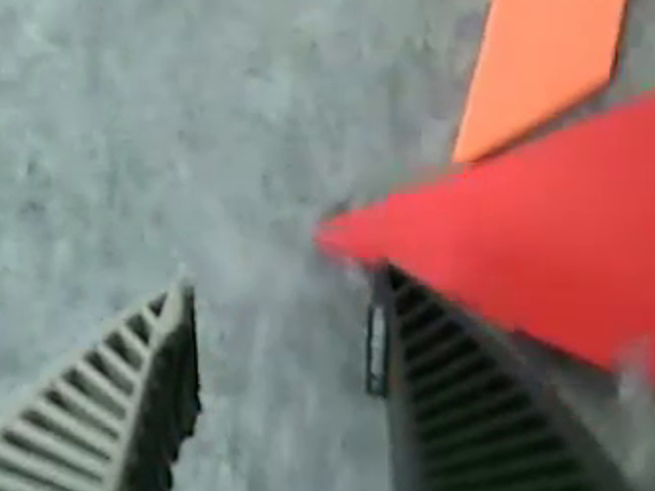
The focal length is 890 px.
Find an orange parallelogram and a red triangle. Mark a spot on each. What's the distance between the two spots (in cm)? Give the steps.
Orange parallelogram: pixel (555, 22), depth ≈ 17.4 cm
Red triangle: pixel (572, 240), depth ≈ 16.2 cm
Difference in the image plane ≈ 4.1 cm
Depth difference = 17.4 - 16.2 = 1.2 cm
Total distance = √(difference in the image plane² + depth difference²) = √(4.1² + 1.2²) = 4.3 cm
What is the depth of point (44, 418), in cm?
9.6
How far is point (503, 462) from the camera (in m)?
0.091
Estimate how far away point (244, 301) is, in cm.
17.1
